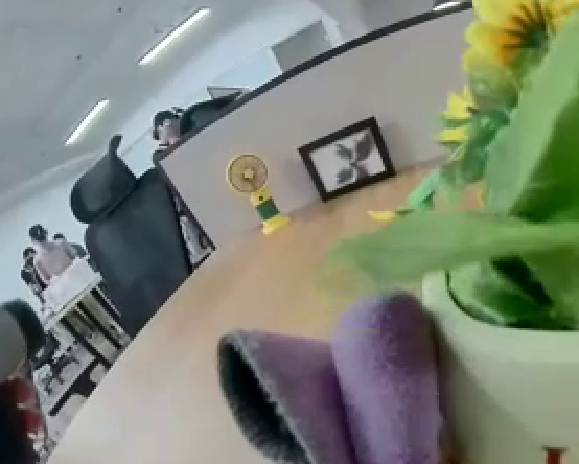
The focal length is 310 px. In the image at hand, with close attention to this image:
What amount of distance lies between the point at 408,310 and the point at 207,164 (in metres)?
0.69

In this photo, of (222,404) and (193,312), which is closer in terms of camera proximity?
(222,404)

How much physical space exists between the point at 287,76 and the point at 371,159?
21.8 cm

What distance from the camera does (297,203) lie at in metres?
0.69

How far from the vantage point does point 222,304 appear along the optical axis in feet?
1.38

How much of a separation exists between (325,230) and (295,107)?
0.27 meters

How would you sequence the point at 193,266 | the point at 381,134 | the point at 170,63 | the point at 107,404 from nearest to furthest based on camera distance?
the point at 107,404 → the point at 381,134 → the point at 193,266 → the point at 170,63

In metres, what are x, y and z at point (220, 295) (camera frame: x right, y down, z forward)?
(-0.100, 0.087, 0.455)

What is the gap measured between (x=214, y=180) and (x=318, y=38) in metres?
4.64

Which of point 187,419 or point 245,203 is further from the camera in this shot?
point 245,203

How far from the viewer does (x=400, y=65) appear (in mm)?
519

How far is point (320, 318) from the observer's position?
0.26 metres

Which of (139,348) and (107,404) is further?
(139,348)

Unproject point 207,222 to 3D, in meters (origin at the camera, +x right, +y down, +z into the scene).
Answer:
(-0.191, -0.025, 0.779)

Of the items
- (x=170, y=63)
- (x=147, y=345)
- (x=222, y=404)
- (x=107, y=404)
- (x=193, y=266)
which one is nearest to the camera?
(x=222, y=404)

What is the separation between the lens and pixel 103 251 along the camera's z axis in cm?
107.7

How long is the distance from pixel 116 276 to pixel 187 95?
4789 mm

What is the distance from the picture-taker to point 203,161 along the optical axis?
71.7 centimetres

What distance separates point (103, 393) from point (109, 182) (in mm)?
728

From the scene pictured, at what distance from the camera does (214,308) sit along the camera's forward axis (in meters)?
0.42

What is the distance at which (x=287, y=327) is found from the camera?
27.7 centimetres

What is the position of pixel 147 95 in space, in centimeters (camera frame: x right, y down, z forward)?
(-231.7, -222.5, 520.8)

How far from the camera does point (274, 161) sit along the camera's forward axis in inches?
26.16
